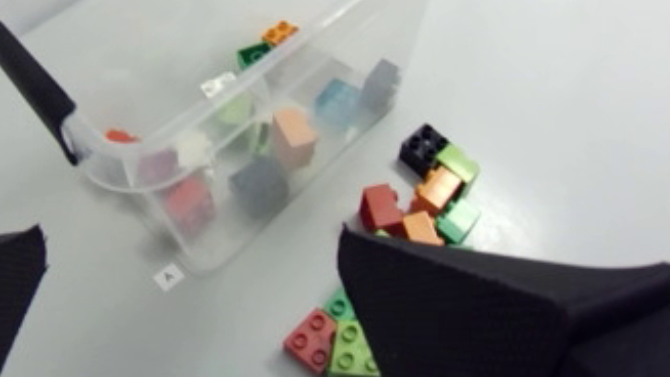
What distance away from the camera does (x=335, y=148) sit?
0.35 m

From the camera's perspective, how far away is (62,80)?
27.4cm

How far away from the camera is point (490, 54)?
17.83 inches

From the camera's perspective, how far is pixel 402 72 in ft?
1.22

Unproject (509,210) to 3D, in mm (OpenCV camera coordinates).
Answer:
(142, 21, 358)

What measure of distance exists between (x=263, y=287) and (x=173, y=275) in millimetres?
65

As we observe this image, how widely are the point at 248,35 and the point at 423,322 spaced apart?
1.238 ft

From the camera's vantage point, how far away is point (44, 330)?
27.6cm

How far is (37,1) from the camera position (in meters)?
0.23

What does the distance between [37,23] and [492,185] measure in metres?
0.36

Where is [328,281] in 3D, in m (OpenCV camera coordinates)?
(-0.002, 0.064, 0.320)

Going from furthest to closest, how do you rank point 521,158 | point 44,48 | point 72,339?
point 521,158
point 72,339
point 44,48

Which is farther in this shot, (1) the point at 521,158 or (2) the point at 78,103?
(1) the point at 521,158

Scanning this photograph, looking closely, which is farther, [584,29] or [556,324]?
[584,29]

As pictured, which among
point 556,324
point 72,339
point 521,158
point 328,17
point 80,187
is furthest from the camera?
point 521,158

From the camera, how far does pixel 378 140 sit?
38.6 cm

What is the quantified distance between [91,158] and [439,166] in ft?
0.83

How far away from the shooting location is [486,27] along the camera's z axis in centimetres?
47.6

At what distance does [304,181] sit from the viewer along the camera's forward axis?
0.34 m

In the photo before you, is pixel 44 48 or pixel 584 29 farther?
pixel 584 29

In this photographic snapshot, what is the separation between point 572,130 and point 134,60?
39.7 centimetres

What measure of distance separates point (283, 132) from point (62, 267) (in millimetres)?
204

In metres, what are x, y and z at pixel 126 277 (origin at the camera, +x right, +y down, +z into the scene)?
(-0.146, 0.068, 0.307)
